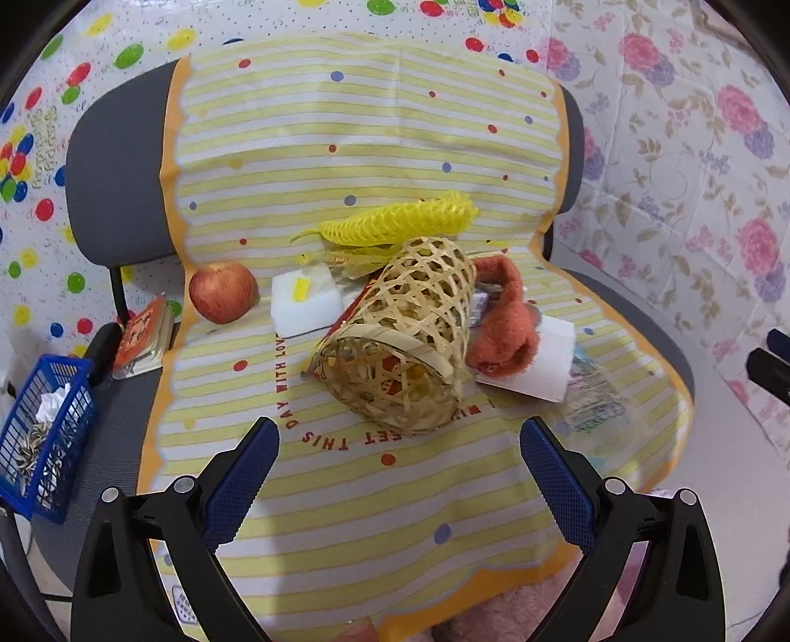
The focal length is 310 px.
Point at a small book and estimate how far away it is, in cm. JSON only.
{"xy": [143, 336], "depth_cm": 25.1}
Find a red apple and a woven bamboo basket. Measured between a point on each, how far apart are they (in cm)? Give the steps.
Red apple: at (222, 299), depth: about 28.6 cm
Woven bamboo basket: at (405, 336), depth: about 14.5 cm
Gap across the image: about 19.5 cm
Depth gap = 28.6 - 14.5 = 14.1 cm
Distance = sqrt(gap across the image^2 + depth gap^2) = sqrt(19.5^2 + 14.1^2) = 24.1 cm
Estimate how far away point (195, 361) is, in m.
0.260
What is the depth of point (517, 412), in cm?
23.1
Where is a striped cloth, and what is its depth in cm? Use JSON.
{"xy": [346, 519], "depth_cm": 15.9}
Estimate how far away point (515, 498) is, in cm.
17.3
